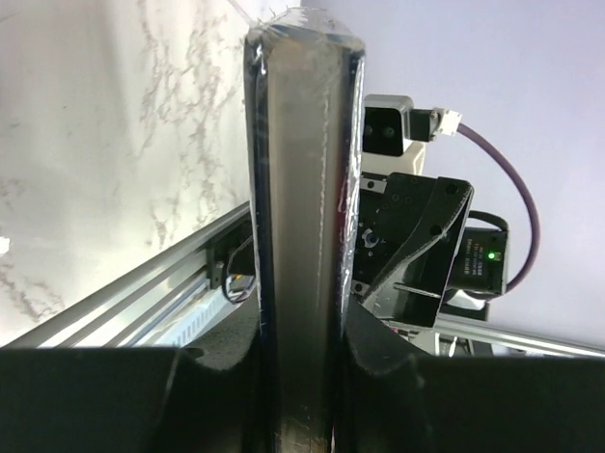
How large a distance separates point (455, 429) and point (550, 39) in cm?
80.9

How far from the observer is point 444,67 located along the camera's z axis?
694 mm

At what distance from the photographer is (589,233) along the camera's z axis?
0.72m

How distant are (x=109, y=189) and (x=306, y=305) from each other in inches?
10.97

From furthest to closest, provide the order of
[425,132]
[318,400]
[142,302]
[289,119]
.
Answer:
1. [142,302]
2. [425,132]
3. [318,400]
4. [289,119]

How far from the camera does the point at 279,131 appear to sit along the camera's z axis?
62 millimetres

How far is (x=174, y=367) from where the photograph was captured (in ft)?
0.11

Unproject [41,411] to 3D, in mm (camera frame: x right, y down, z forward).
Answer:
(-22, 16, 31)

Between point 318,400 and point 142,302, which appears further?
point 142,302

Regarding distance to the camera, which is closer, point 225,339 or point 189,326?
point 225,339

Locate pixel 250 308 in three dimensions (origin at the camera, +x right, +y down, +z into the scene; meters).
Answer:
(-0.014, 0.022, 0.102)

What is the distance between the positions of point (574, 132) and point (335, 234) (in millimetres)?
795

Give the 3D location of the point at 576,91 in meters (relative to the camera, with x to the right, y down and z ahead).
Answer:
(0.480, -0.238, 0.652)

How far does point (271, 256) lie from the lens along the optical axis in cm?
7.0

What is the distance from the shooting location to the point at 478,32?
0.66 metres

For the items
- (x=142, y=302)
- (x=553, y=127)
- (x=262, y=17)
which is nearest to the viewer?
(x=142, y=302)

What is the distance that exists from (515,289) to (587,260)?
0.466 feet

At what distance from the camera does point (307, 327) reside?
77 mm

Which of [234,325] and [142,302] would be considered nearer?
[234,325]

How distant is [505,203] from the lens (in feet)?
2.45

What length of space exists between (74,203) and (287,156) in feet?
0.86

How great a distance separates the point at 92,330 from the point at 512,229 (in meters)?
0.75

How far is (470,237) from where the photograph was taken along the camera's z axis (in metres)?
0.31
